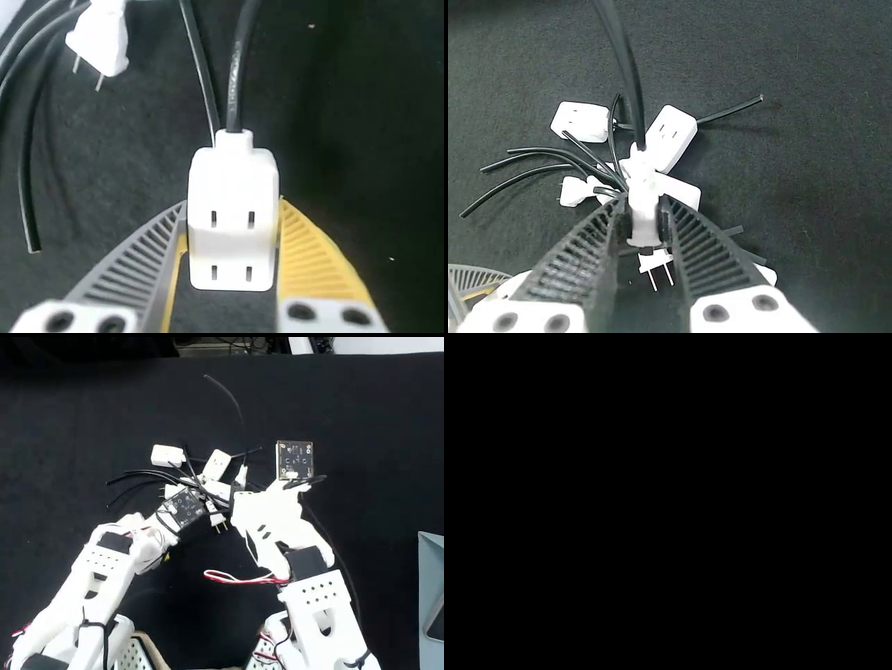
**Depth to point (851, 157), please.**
That's 0.221m.

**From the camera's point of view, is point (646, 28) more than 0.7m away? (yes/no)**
no

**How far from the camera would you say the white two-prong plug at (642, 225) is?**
It's roughly 0.132m from the lens.

